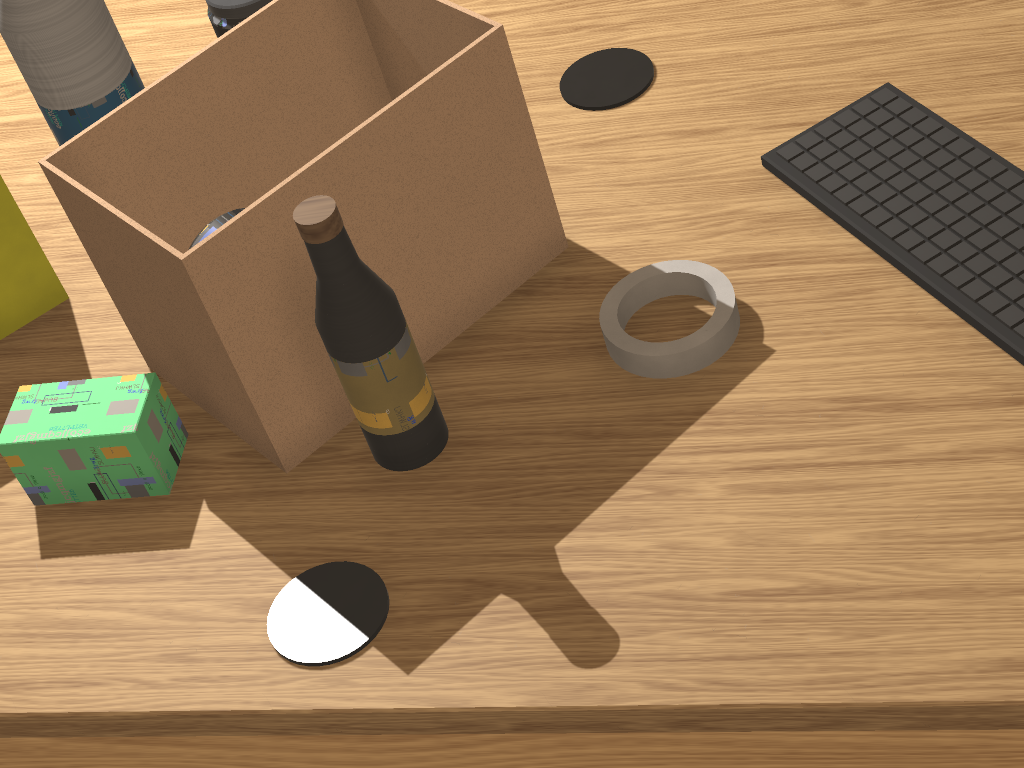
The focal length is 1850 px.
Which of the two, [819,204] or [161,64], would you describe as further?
[161,64]

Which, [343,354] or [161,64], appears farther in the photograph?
[161,64]

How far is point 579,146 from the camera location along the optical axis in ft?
5.239

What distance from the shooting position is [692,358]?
136.3 cm

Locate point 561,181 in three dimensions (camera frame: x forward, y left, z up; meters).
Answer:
(1.569, -0.042, 0.171)

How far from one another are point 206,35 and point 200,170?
1.450 feet

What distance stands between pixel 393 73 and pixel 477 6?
27.7 cm

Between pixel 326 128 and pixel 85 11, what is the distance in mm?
215

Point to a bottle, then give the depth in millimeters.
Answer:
(370, 345), 1285 millimeters

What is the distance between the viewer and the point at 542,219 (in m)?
1.473

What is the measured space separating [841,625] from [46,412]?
0.622 m

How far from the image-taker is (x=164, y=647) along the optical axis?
1.310 m

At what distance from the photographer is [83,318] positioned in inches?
62.90

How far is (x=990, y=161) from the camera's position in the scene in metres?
1.430

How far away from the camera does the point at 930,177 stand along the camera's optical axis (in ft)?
4.703

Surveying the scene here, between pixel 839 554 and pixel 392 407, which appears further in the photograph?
pixel 392 407

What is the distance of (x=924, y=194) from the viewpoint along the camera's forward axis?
1422 mm

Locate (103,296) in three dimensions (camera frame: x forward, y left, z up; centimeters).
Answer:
(161.2, 35.5, 7.6)
